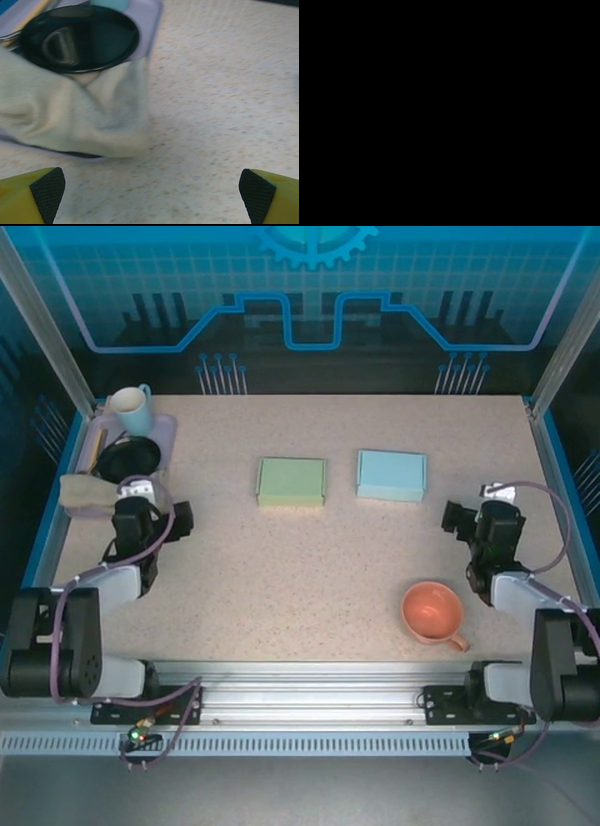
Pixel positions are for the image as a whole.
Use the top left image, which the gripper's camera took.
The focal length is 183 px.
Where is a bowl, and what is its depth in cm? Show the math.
Location: (79, 39)
Opposite edges: (19, 45), (138, 32)
Size in the image = sqrt((138 - 19)^2 + (45 - 32)^2) = 120 px
Actual size: about 14.6 cm
Distance = focal length * actual size / size in the image = 183 * 14.6 / 120 = 22.3 cm
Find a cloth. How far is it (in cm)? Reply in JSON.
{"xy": [79, 121], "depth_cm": 15.7}
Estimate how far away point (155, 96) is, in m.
0.219
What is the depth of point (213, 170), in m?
0.177
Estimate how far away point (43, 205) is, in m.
0.077
